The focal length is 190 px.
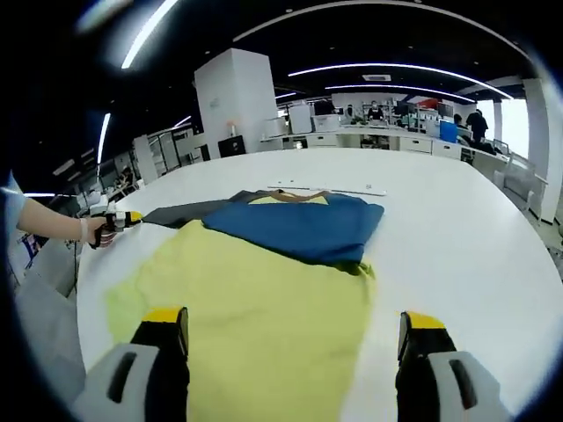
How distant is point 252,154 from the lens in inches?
43.50

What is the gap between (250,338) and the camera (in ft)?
0.454

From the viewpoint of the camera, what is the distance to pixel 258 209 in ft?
1.119

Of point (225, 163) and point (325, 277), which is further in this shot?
point (225, 163)

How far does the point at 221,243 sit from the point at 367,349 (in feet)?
0.808

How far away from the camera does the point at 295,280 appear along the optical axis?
195 millimetres

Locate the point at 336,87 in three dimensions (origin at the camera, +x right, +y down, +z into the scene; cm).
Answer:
(139.2, -424.2, 447.2)

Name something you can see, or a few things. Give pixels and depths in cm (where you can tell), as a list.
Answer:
- blue garment (299, 223): 27.5 cm
- table (457, 237)
- grey garment (176, 213): 44.0 cm
- long white strip (325, 188)
- yellow sheet (255, 299): 17.8 cm

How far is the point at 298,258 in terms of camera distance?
0.222m

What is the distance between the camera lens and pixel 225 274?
21.6 cm

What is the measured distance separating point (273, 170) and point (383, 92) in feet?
19.946

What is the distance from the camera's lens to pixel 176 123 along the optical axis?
4.370 meters

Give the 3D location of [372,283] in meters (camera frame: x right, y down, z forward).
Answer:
(0.083, 0.061, 0.171)

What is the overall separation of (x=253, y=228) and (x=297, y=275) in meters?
0.122

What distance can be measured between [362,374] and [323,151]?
2.913 ft

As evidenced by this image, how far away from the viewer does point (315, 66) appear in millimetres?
3246

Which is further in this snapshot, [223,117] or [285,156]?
[223,117]

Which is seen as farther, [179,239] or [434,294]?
[179,239]
